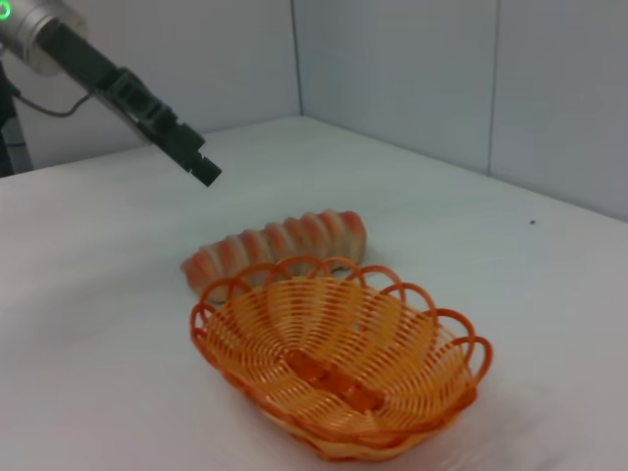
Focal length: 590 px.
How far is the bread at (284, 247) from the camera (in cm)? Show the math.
True span ≈ 14.4 cm
Edges: (180, 268), (365, 232)
Span in pixels = √((365 − 180)² + (268 − 232)²) = 188 px
Depth = focal length × true span ÷ span in pixels = 590 × 14.4 ÷ 188 = 45.2 cm
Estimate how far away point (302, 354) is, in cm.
36.1
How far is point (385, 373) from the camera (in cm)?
33.6
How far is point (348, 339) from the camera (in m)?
0.369
